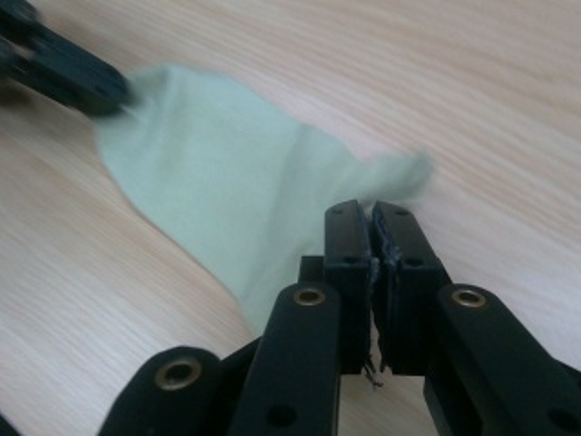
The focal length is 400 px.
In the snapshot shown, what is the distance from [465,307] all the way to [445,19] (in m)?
0.205

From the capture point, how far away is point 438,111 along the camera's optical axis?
18.9 cm

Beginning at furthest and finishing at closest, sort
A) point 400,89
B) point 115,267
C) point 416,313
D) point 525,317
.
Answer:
1. point 400,89
2. point 115,267
3. point 525,317
4. point 416,313

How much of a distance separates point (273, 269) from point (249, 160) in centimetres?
5.6

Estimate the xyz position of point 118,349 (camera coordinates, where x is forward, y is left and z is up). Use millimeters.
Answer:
(157, 65, -51)

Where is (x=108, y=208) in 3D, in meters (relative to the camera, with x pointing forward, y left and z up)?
(0.186, 0.082, 0.005)

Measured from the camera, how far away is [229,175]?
0.185 meters

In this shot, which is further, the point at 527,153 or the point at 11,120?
the point at 11,120

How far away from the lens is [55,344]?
161 millimetres

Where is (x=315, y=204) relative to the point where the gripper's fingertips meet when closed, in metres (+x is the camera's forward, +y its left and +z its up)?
(0.060, 0.008, 0.012)

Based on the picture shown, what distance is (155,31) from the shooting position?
0.773ft

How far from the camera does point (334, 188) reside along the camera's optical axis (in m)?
0.172

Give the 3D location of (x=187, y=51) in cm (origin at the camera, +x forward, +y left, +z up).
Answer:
(22.5, 5.6, 9.3)

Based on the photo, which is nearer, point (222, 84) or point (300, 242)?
point (300, 242)

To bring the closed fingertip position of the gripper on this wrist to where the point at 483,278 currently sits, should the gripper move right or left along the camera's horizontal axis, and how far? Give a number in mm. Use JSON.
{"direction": "right", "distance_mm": 58}

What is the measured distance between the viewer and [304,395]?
0.170 ft

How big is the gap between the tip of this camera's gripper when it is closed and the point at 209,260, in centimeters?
7.8

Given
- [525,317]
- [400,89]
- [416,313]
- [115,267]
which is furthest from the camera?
[400,89]

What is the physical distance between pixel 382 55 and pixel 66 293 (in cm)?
18.8

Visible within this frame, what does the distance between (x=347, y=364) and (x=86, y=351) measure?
0.122m

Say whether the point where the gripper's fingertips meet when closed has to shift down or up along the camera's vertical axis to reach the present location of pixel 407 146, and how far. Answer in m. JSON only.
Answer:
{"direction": "up", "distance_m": 0.040}

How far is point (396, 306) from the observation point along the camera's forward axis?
7.6 cm

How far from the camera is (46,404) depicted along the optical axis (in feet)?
0.498

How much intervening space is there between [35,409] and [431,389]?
147 mm

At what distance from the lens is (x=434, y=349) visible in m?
0.075

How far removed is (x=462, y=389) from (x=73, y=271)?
16.3 centimetres

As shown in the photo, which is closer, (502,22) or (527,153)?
(527,153)
